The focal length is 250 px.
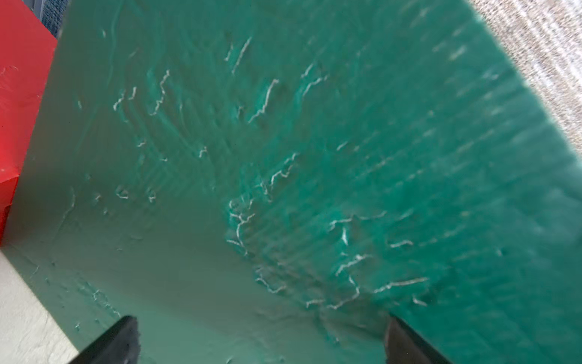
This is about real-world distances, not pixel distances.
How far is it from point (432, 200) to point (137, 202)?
125 millimetres

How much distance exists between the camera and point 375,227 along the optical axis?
8.9cm

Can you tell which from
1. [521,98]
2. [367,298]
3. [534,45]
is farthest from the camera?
[534,45]

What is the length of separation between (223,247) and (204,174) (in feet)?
0.106

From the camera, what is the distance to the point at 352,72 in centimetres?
7.8

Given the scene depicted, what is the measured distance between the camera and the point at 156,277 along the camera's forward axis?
131 millimetres

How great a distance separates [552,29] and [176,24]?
318mm

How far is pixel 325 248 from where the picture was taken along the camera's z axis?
0.314 feet

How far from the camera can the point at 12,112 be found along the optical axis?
0.162m

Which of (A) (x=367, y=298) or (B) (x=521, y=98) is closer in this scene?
(B) (x=521, y=98)

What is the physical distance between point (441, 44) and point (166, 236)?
0.417 ft

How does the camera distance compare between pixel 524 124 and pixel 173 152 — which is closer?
pixel 524 124

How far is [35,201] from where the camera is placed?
149 millimetres

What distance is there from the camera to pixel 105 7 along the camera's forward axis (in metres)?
0.093

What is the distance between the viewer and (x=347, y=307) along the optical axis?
10.0 centimetres

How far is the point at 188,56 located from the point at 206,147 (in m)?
0.031

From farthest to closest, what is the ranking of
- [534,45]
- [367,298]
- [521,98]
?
1. [534,45]
2. [367,298]
3. [521,98]

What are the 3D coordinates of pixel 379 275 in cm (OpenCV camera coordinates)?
(3.1, 3.1, 9.4)

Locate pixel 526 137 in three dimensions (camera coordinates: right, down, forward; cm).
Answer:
(6.0, -1.1, 7.2)

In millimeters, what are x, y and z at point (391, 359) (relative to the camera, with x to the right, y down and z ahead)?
(37, 62, 97)

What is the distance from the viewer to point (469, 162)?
0.252ft

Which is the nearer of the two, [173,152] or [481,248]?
[481,248]

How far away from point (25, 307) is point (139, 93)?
237 millimetres
